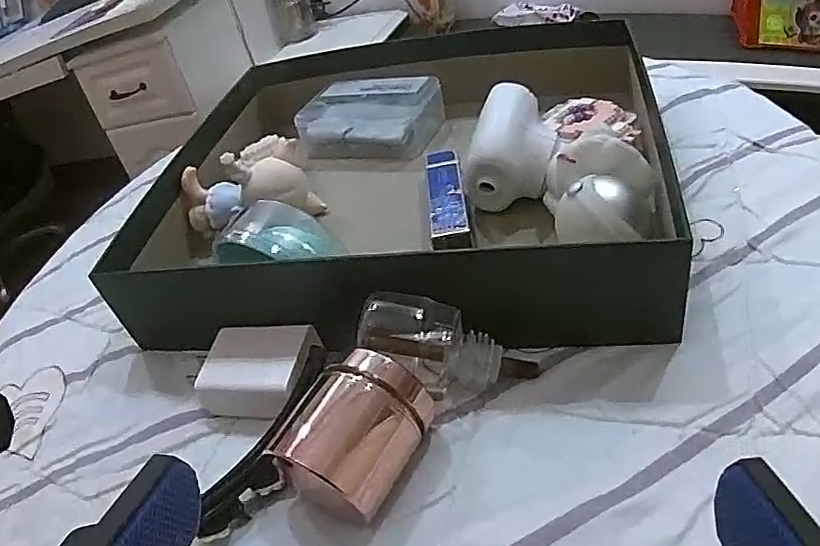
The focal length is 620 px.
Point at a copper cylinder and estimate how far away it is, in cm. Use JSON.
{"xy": [355, 432], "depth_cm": 20.3}
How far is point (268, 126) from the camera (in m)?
0.450
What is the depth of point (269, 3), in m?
1.372
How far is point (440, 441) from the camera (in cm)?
23.5
